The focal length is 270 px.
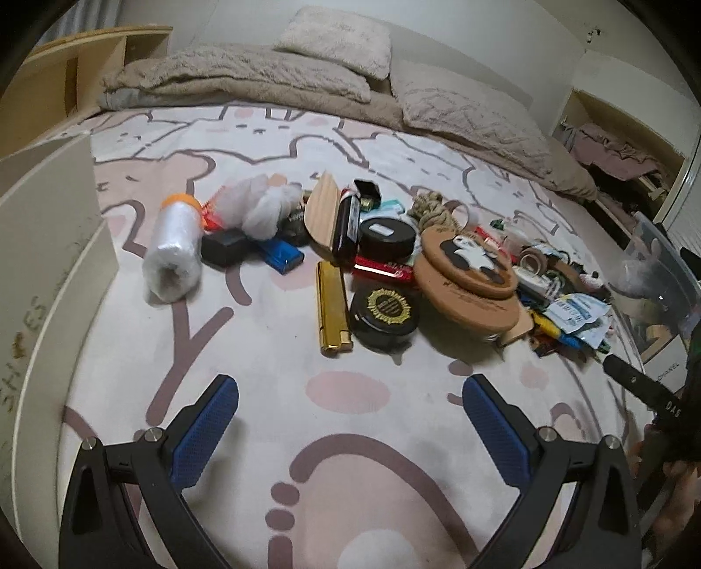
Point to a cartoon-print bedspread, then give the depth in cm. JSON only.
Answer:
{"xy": [263, 346], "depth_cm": 15.8}

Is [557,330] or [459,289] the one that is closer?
[459,289]

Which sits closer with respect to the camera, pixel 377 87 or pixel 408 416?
pixel 408 416

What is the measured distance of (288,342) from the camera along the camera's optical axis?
0.540 feet

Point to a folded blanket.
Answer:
[237, 73]

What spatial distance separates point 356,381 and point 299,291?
3.09 inches

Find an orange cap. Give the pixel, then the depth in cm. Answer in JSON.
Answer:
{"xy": [181, 199], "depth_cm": 17.8}

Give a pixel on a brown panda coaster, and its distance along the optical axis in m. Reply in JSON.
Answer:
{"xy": [471, 272], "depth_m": 0.191}

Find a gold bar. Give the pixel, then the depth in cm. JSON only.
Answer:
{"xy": [334, 307], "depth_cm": 18.6}

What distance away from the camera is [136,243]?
185 mm

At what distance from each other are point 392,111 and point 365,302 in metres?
0.706

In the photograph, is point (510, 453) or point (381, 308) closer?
point (510, 453)

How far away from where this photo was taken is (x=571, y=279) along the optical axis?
0.897ft

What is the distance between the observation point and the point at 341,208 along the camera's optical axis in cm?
23.3

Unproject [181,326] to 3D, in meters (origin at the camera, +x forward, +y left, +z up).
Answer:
(0.150, 0.108, -0.017)

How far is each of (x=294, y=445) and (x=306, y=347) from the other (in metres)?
0.062

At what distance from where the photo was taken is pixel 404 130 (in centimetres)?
65.0

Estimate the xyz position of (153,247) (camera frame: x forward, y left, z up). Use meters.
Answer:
(0.141, 0.128, 0.035)

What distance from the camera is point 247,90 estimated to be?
502mm

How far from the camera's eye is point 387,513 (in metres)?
0.106

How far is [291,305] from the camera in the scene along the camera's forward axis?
18.4cm

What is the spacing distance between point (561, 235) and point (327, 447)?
655 millimetres

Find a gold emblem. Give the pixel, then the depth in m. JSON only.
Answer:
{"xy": [384, 313], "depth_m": 0.179}
